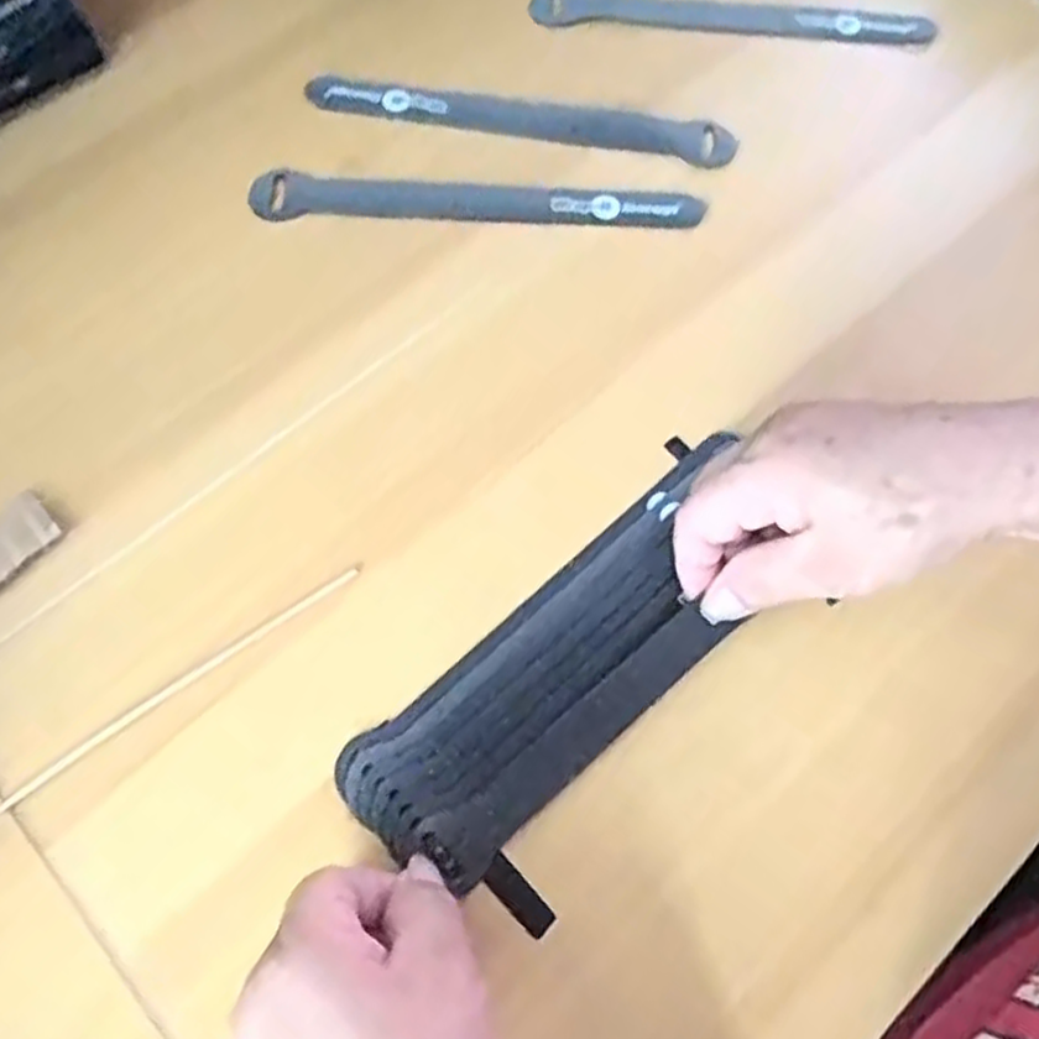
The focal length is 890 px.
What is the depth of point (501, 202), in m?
0.392
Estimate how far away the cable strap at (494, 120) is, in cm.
41.3
